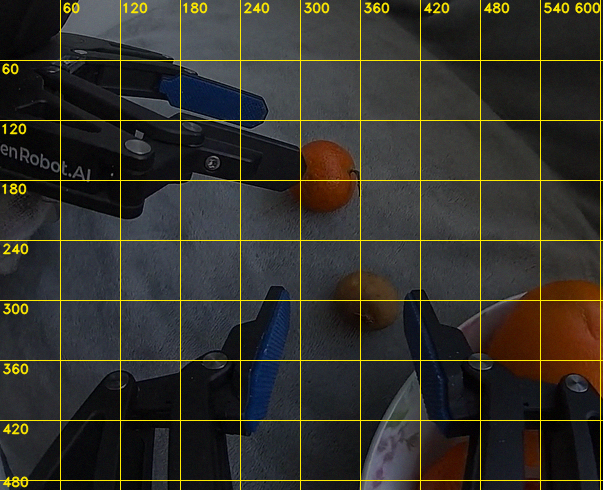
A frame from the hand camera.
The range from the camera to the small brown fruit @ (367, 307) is 13.8 cm.
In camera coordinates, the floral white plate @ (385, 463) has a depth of 10.8 cm.
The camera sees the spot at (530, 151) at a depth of 18.9 cm.
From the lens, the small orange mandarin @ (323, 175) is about 15.6 cm away.
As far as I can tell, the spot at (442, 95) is 20.8 cm from the camera.
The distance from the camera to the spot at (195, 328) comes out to 15.8 cm.
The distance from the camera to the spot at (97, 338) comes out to 15.3 cm.
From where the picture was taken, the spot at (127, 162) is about 7.4 cm away.
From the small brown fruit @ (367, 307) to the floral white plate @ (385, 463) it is 6.7 cm.
